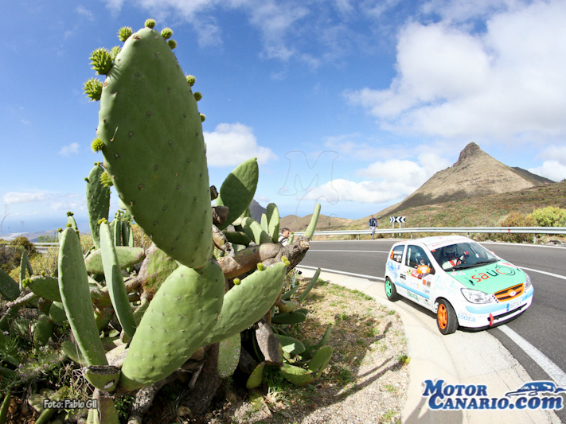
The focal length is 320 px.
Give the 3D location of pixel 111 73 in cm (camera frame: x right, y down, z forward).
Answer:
(-68, -54, 124)

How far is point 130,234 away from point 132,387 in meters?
3.03

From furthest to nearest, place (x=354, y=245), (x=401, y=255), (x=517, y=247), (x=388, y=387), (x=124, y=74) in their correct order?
1. (x=354, y=245)
2. (x=517, y=247)
3. (x=401, y=255)
4. (x=388, y=387)
5. (x=124, y=74)

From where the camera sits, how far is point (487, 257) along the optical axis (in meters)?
6.34

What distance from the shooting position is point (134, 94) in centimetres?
128

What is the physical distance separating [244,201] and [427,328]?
421 cm

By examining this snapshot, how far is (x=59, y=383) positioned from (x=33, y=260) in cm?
898

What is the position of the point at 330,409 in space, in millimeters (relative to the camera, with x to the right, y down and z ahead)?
(512, 2138, 3509)

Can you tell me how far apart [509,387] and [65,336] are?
5271 millimetres

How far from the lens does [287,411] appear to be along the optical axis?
11.2ft

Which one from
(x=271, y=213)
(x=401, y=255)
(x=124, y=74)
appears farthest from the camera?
(x=401, y=255)

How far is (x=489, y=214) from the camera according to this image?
1171 inches

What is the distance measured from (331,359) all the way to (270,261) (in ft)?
8.17

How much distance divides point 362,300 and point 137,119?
276 inches

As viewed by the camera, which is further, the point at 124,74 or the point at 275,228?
the point at 275,228

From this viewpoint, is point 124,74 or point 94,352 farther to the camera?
point 94,352

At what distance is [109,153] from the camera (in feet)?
4.21

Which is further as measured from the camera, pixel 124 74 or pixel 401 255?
pixel 401 255

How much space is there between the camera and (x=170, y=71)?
54.9 inches

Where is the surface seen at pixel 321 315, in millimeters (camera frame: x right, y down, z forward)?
(751, 2061, 6445)

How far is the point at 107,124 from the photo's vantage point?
126cm

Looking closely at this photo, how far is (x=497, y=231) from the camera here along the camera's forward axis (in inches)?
621

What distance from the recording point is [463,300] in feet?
17.4
